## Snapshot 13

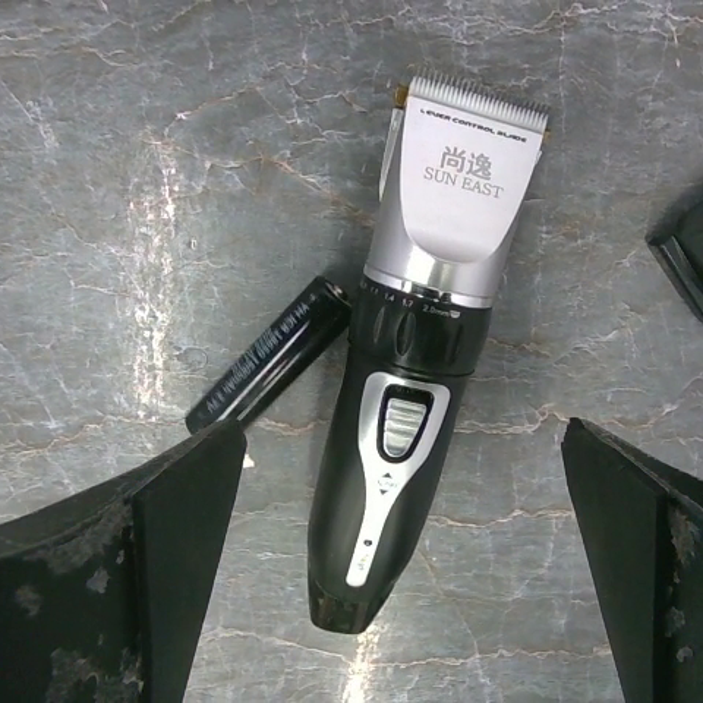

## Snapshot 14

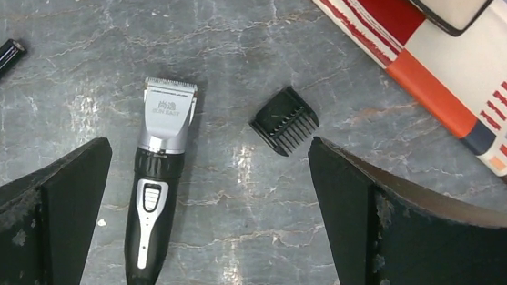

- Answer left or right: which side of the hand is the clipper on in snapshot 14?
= left
